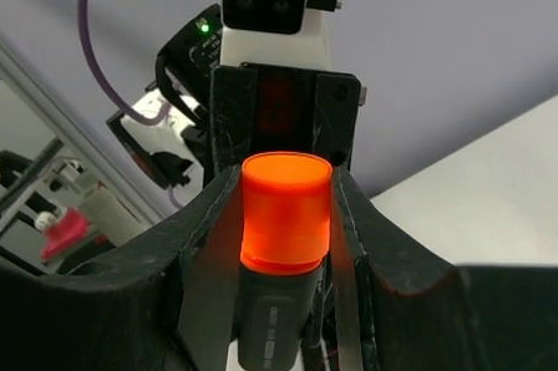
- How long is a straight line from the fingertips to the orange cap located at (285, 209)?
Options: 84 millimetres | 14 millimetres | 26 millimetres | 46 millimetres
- 14 millimetres
